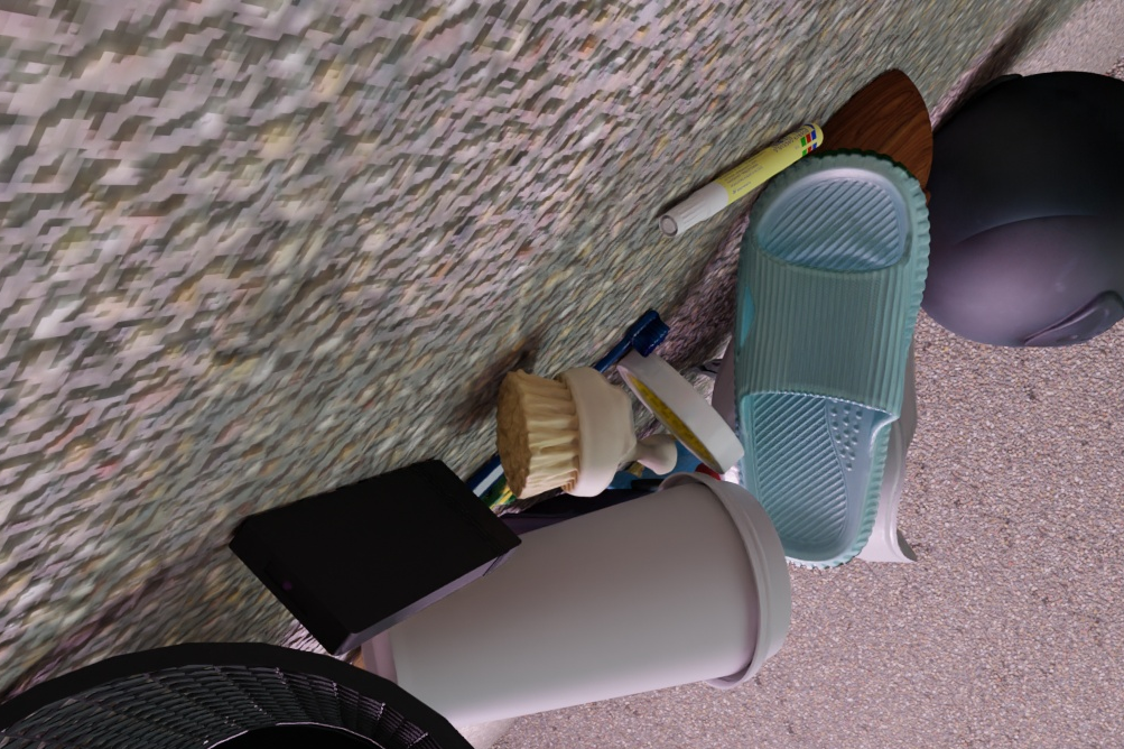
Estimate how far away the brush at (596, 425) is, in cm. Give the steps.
Opposite edges: (496, 442), (673, 442)
Actual size parallel to the image plane: about 9.7 cm
Size in pixels = 673 - 496 = 177 px
Focal length: about 1030 px
Depth = focal length * actual size / size in pixels = 1030 * 9.7 / 177 = 56.4 cm
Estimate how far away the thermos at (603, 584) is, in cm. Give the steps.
Opposite edges: (368, 668), (768, 517)
Actual size parallel to the image plane: about 24.2 cm
Size in pixels = sqrt((768 - 368)^2 + (668 - 517)^2) = 428 px
Depth = focal length * actual size / size in pixels = 1030 * 24.2 / 428 = 58.2 cm
